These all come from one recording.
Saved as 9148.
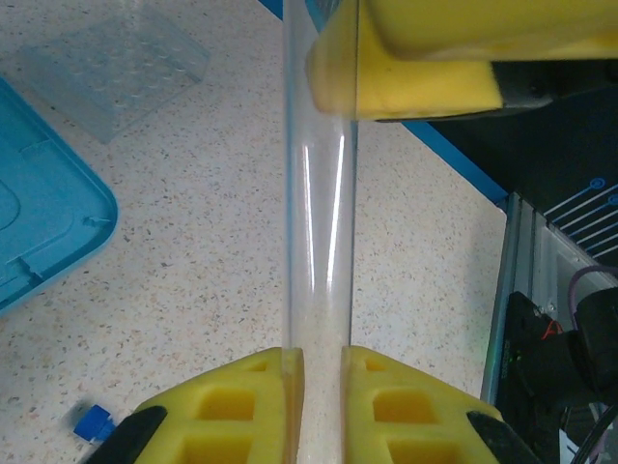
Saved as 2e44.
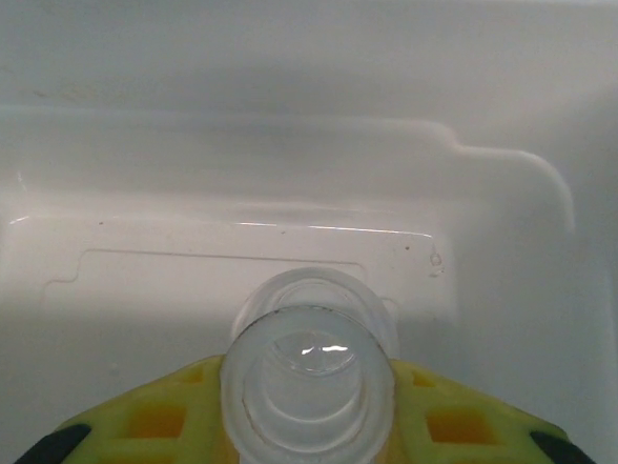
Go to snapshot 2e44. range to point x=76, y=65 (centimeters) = 11.3
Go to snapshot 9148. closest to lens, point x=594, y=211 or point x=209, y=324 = point x=209, y=324
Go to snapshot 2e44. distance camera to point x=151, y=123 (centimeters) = 14.3
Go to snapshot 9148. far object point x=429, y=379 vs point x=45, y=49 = point x=45, y=49
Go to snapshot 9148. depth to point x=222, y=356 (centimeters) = 25.5
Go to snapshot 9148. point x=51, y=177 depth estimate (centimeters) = 25.6
